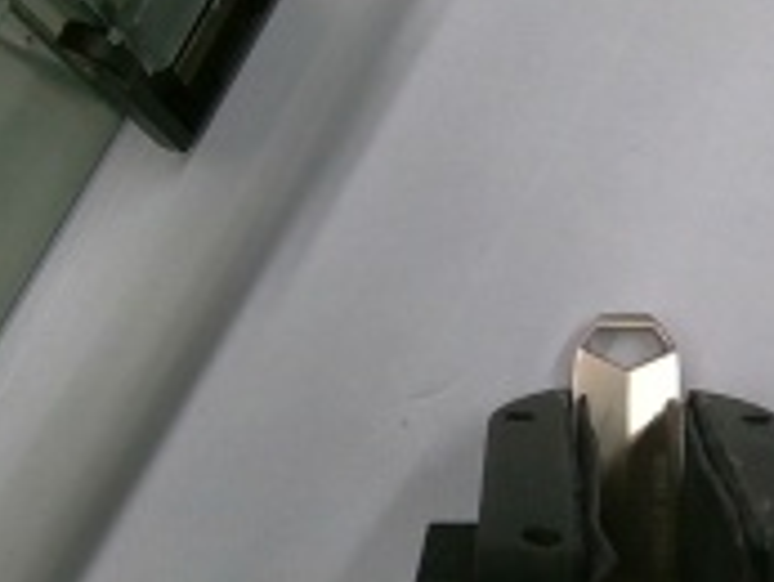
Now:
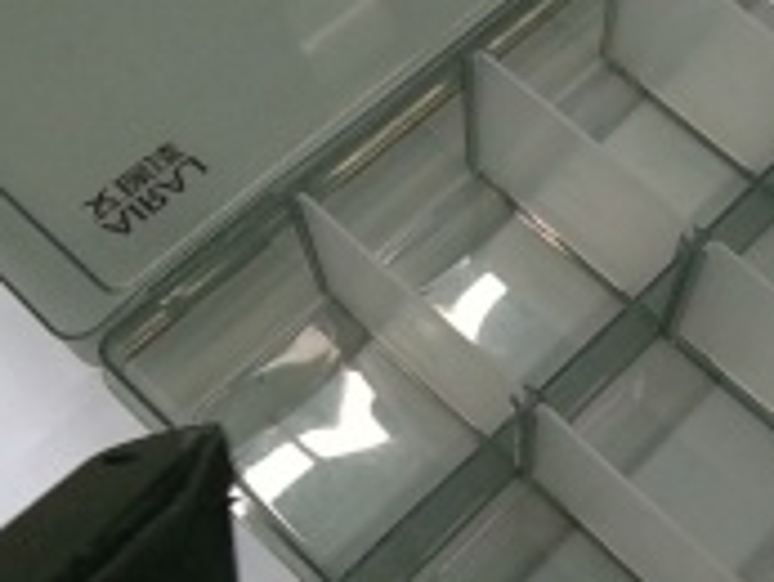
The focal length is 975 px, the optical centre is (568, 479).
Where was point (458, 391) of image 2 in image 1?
out of view
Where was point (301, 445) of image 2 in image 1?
out of view
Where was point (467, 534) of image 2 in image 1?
out of view
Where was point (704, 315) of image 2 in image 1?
out of view
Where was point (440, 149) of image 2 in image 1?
out of view
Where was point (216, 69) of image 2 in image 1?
out of view
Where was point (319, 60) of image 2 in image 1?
out of view
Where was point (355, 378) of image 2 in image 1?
out of view
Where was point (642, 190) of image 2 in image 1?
out of view
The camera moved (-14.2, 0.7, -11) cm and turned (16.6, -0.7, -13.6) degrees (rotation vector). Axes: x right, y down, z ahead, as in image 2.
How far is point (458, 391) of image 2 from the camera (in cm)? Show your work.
In image 1: out of view, so can't triangulate
Depth ≈ 20.6 cm
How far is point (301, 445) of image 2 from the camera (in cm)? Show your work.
In image 1: out of view, so can't triangulate
Depth ≈ 21.5 cm
